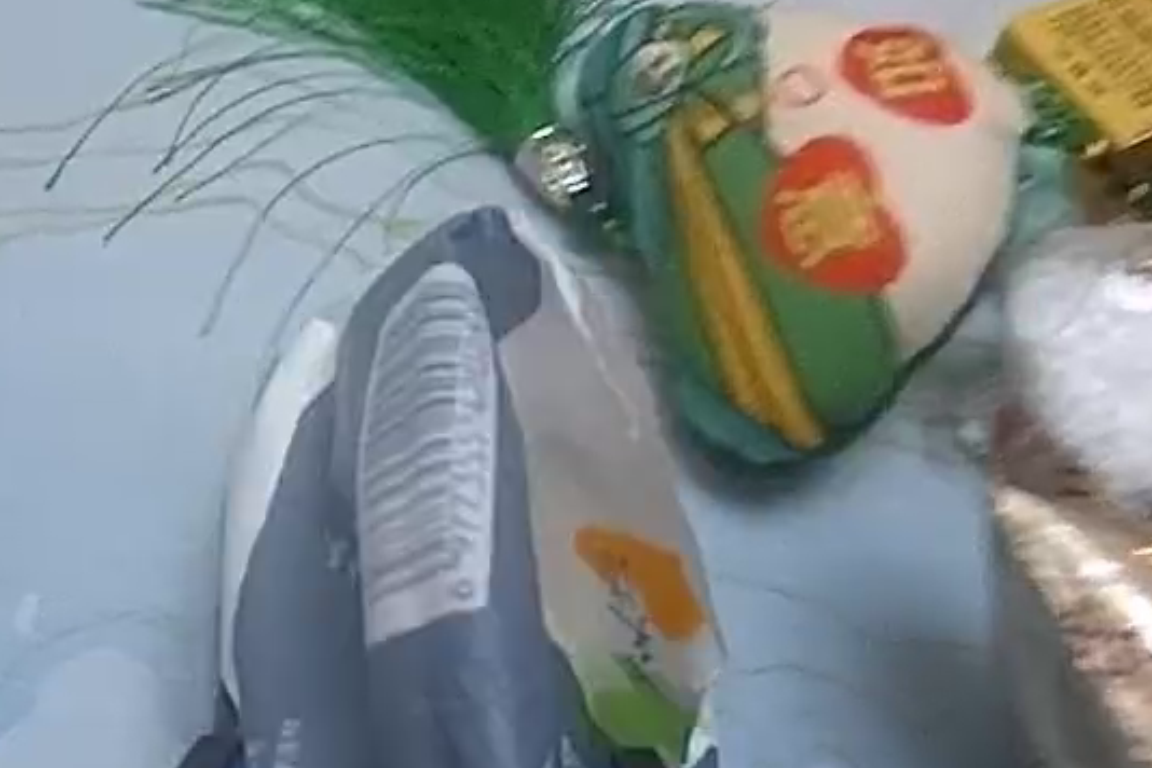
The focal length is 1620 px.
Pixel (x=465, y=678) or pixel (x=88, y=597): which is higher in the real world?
Pixel (x=465, y=678)

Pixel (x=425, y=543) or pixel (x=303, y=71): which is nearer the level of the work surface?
Pixel (x=303, y=71)

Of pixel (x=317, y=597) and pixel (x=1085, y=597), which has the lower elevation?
Pixel (x=1085, y=597)

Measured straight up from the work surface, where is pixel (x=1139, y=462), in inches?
About 0.8 inches

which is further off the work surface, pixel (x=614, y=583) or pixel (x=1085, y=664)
Pixel (x=614, y=583)

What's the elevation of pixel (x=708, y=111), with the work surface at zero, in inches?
About 1.4 inches

